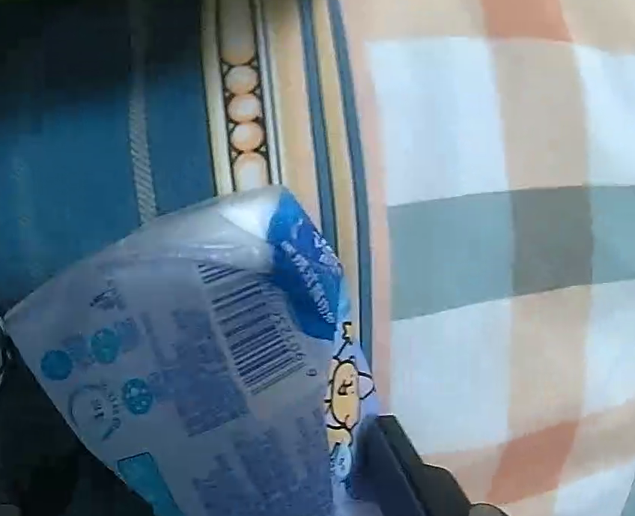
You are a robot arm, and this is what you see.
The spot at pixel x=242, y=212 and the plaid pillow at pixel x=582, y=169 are 103mm apart.
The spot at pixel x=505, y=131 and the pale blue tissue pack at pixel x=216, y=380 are 99mm apart.
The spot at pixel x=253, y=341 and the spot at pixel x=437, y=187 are 65mm apart.
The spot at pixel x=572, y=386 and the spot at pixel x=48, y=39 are 187mm apart.
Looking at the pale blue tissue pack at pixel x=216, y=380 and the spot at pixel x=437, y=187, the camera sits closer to the pale blue tissue pack at pixel x=216, y=380.
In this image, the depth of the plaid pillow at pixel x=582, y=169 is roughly 121mm.
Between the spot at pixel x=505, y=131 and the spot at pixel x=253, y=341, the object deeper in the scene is the spot at pixel x=505, y=131.
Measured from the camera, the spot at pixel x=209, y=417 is 83mm away.
